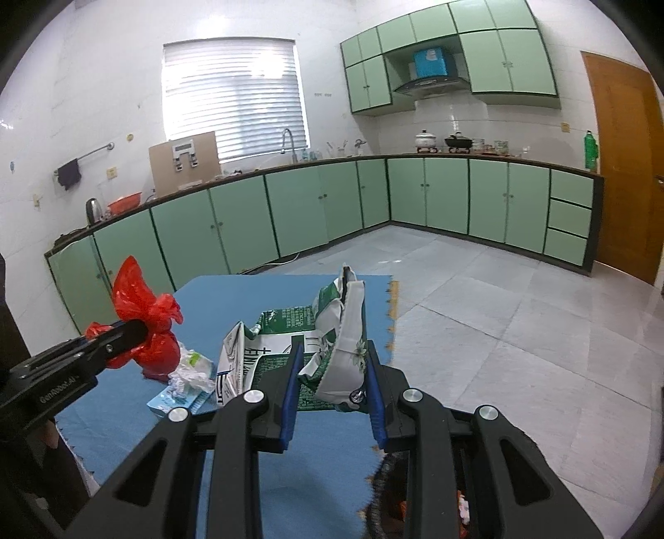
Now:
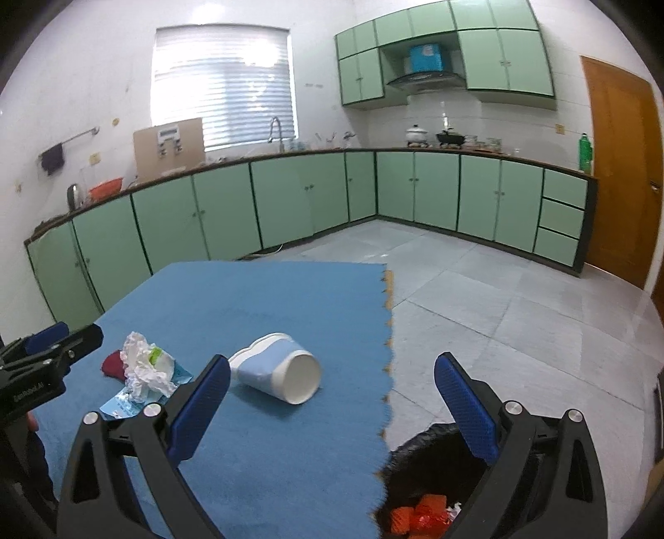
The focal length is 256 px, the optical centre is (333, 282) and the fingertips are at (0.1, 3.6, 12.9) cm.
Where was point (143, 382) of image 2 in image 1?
[186, 381]
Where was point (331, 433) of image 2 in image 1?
[341, 418]
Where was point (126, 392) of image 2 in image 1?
[170, 390]
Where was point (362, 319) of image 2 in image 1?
[368, 326]
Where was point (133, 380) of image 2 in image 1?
[177, 380]
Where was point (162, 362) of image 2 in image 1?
[201, 364]
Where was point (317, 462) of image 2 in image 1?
[330, 440]
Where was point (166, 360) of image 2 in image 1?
[204, 363]
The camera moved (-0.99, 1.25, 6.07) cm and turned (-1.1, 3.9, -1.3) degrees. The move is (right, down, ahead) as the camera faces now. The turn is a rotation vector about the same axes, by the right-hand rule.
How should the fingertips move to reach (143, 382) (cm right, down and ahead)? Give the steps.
In image 1: (186, 381)
Lens distortion: too large to triangulate
Depth: about 19.4 cm
Right of the camera: about -19.5 cm
Down from the camera: about 10.3 cm
Offset = (right, down, depth) - fingertips = (-19.5, 10.3, 19.4) - (0.1, 3.6, 12.9) = (-19.6, 6.7, 6.5) cm
Would closing now pinch that exact spot? no
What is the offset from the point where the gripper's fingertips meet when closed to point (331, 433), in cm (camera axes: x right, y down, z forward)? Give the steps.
In image 1: (341, 418)
Lens distortion: too large to triangulate
Depth: about 18.8 cm
Right of the camera: about -0.1 cm
Down from the camera: about 12.6 cm
Offset = (right, down, depth) - fingertips = (-0.1, 12.6, 18.8) - (0.1, 3.6, 12.9) = (-0.2, 9.0, 5.9) cm
Would closing now pinch that exact spot? no
